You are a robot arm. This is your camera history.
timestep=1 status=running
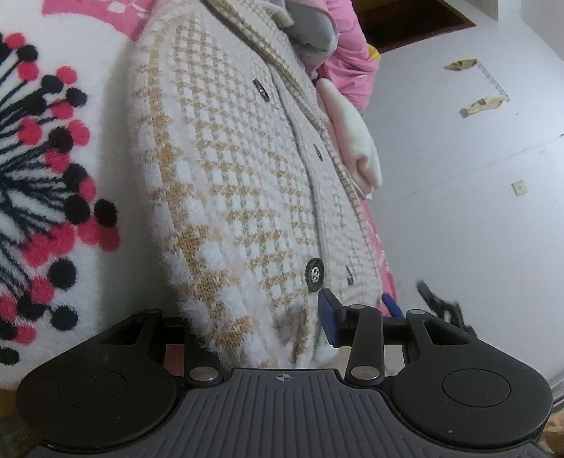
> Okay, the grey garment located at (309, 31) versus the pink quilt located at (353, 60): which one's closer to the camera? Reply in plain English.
Of the grey garment located at (309, 31) and the pink quilt located at (353, 60), nearest the camera position is the grey garment.
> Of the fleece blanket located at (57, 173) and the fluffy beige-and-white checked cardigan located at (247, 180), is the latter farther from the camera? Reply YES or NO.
YES
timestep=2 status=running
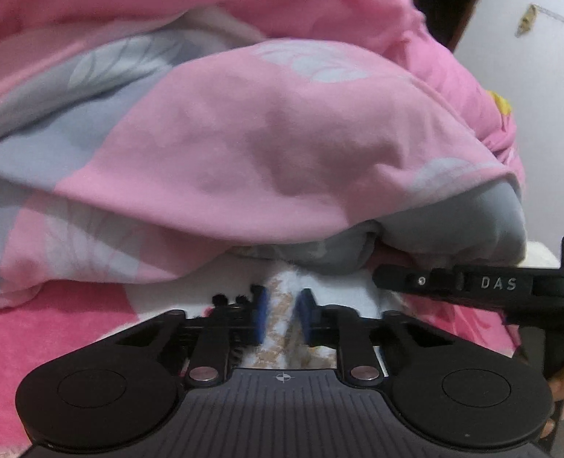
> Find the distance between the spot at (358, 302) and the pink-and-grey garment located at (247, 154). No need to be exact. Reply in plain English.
Measured point to point, the spot at (358, 302) and the pink-and-grey garment located at (247, 154) are 15 cm apart.
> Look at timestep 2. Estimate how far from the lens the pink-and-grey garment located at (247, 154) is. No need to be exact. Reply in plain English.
From the look of it, the pink-and-grey garment located at (247, 154) is 11 cm from the camera.
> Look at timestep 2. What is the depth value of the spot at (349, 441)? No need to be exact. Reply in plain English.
The range from the camera to the spot at (349, 441) is 4 cm.
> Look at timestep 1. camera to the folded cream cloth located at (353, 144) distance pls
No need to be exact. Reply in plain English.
Looking through the camera, the folded cream cloth located at (353, 144) is about 59 cm away.
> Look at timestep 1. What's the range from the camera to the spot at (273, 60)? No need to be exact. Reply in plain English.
The distance between the lens and the spot at (273, 60) is 32 cm.
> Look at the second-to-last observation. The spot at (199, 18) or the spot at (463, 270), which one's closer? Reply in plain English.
Between the spot at (463, 270) and the spot at (199, 18), the one more in the foreground is the spot at (199, 18).
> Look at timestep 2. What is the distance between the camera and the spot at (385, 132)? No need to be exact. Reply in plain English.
The spot at (385, 132) is at a depth of 13 cm.
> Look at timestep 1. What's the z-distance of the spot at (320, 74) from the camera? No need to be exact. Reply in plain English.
From the look of it, the spot at (320, 74) is 77 cm from the camera.
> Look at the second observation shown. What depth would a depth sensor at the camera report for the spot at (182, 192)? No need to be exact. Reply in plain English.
The camera depth at the spot at (182, 192) is 11 cm.
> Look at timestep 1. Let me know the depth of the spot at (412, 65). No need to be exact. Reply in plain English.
From where the picture was taken, the spot at (412, 65) is about 165 cm away.
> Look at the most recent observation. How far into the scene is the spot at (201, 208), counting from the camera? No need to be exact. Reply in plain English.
Relative to the camera, the spot at (201, 208) sits at a depth of 11 cm.
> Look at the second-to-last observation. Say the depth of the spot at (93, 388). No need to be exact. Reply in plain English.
The camera depth at the spot at (93, 388) is 5 cm.
